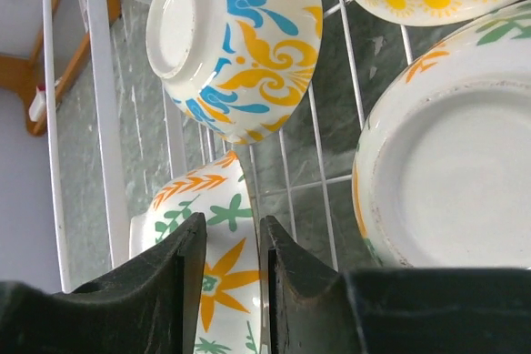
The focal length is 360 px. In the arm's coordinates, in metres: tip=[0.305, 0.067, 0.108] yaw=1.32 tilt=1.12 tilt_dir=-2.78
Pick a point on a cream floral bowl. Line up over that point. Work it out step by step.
Cream floral bowl: pixel (235, 27)
Where the gripper would land: (244, 217)
Offset right in the image ≈ -0.022 m
Offset up in the image ≈ 0.087 m
Image right, in the arm's axes = (cos(yaw), sin(yaw)) = (cos(1.32), sin(1.32)) = (0.248, 0.969)
Image up, in the arm's axes = (-sin(yaw), cos(yaw)) = (-0.969, 0.248)
Move = offset right × image right + offset up × image up = -0.022 × (0.248, 0.969) + 0.087 × (-0.969, 0.248) = (-0.090, 0.000) m
Target = tip + move = (0.305, 0.067) + (-0.090, 0.000) = (0.215, 0.067) m
Length of the move = √((-0.090)² + 0.000²) = 0.090 m
Lined up to begin with (within 0.02 m)? 0.090 ≥ 0.02, so no
